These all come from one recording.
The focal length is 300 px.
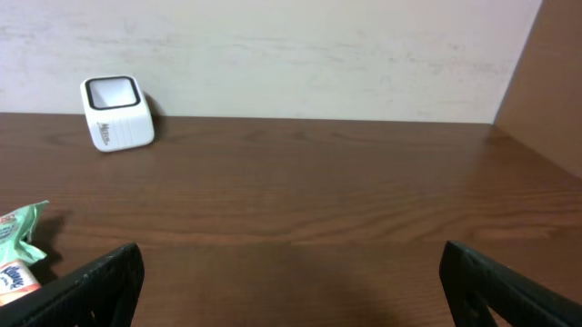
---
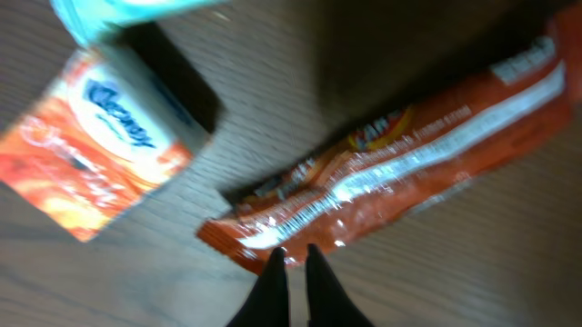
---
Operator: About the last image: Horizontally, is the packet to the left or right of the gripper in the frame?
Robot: Right.
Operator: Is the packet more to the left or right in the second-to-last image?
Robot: Left.
